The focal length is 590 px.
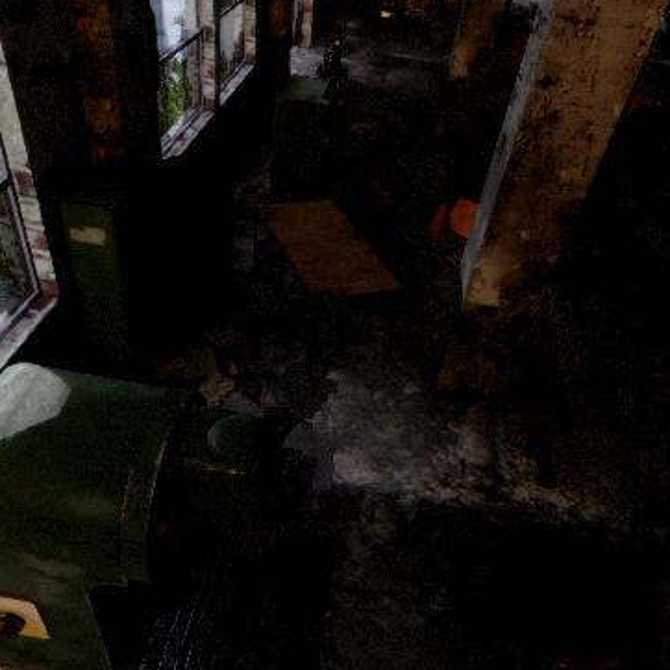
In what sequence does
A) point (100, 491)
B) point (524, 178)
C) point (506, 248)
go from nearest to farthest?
point (100, 491) → point (524, 178) → point (506, 248)

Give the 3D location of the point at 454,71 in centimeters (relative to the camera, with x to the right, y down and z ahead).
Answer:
(180, -390, 913)

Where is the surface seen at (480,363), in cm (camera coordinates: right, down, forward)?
(118, 25, 479)

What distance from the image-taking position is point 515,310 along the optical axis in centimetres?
444

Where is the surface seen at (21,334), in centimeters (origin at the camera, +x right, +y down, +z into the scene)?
(-192, 1, 365)

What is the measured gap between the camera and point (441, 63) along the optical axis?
13.7 meters

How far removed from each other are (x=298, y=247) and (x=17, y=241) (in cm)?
227

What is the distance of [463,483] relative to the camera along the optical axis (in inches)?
174

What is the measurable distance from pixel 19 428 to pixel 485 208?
3358 millimetres

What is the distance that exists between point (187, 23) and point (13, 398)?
5590 mm

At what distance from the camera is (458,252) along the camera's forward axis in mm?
7159

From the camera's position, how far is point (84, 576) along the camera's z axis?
196 cm

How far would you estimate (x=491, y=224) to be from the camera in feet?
13.3

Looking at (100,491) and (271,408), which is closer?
(100,491)

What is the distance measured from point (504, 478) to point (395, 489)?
0.89 meters

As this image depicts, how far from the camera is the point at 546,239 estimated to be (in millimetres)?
4074

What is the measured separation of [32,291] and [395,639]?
3.18 m

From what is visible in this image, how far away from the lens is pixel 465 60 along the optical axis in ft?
29.6

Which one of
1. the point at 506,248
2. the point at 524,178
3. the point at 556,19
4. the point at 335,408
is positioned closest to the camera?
the point at 556,19

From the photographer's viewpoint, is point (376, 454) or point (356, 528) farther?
point (376, 454)

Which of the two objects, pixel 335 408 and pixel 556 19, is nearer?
pixel 556 19

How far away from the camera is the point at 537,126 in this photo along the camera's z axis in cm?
365

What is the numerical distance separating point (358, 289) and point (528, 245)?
1373mm
